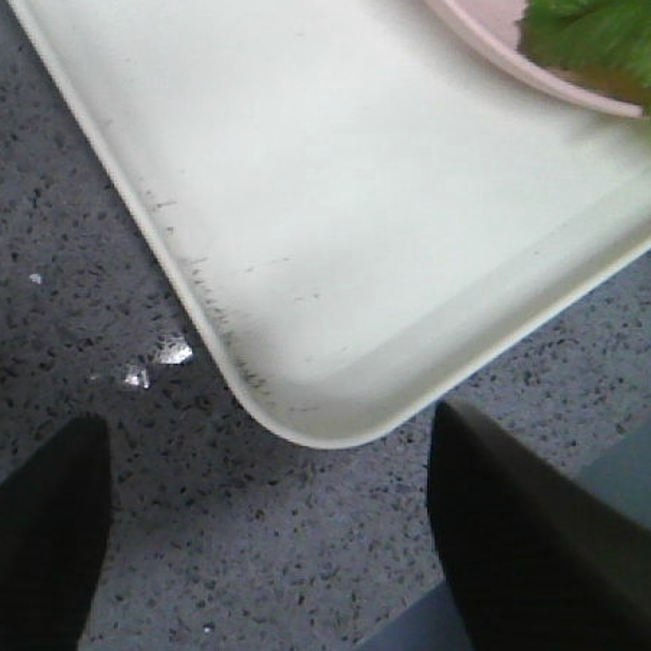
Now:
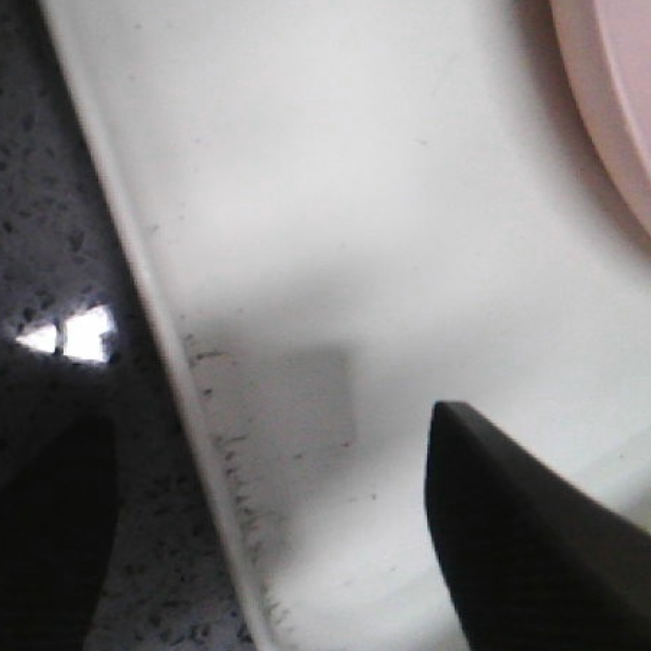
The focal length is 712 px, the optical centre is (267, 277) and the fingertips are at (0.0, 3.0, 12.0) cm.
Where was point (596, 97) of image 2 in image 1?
out of view
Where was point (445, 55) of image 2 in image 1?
out of view
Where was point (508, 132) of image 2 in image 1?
[369, 14]
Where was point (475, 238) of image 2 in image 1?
[362, 97]
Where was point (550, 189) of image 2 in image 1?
[417, 51]
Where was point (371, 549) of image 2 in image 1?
[324, 334]
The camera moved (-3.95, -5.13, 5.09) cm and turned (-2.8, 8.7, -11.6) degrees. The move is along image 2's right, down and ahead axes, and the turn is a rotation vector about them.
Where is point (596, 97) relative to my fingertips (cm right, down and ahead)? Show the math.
In image 1: out of view, so can't triangulate
Depth ≈ 14.8 cm
Right of the camera = (x − centre x) × depth / focal length = (596 − 267) × 14.8 / 712 = 6.8 cm
Down from the camera = (y − centre y) × depth / focal length = (97 − 277) × 14.8 / 712 = -3.7 cm
Offset = (right, down, depth) − fingertips = (6.8, -3.7, 14.8) − (0.0, 3.0, 12.0) = (6.8, -6.7, 2.8) cm
If I closed now, would that point be between the fingertips? no
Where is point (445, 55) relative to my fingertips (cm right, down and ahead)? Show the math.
In image 1: out of view, so can't triangulate
Depth ≈ 15.3 cm
Right of the camera = (x − centre x) × depth / focal length = (445 − 267) × 15.3 / 712 = 3.8 cm
Down from the camera = (y − centre y) × depth / focal length = (55 − 277) × 15.3 / 712 = -4.8 cm
Offset = (right, down, depth) − fingertips = (3.8, -4.8, 15.3) − (0.0, 3.0, 12.0) = (3.8, -7.8, 3.3) cm
If I closed now, would that point be between the fingertips? no
